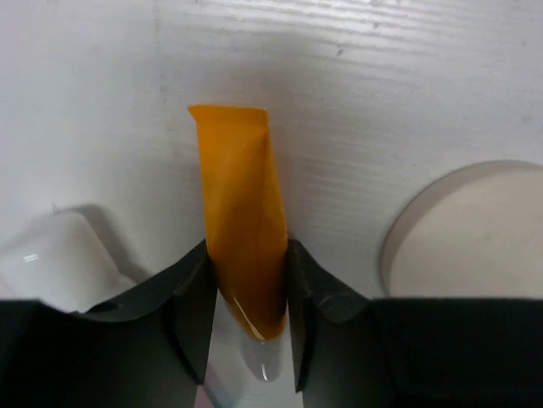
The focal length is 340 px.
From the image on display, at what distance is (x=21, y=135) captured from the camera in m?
0.13

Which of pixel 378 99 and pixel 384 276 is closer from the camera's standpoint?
pixel 378 99

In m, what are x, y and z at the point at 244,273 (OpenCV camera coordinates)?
(-0.010, 0.025, 0.124)

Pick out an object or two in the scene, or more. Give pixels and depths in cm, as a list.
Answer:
- orange tube (239,204): 11.5 cm
- round cream compact (479,230): 12.7 cm

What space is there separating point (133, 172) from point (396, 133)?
0.344ft

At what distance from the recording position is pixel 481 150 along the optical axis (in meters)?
0.13

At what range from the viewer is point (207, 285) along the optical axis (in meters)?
0.12

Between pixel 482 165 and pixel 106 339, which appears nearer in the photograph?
pixel 106 339

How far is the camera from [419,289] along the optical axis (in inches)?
5.35

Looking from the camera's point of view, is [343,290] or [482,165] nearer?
[343,290]

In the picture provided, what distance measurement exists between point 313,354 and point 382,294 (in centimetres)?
9.9

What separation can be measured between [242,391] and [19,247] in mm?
137

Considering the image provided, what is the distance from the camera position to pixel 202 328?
111 mm

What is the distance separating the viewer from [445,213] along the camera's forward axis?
128 mm

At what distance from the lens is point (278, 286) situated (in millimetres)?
132

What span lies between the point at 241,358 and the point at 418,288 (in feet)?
0.33

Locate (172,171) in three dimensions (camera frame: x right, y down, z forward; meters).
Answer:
(-0.040, -0.013, 0.138)

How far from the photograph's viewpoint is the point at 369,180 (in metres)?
0.14
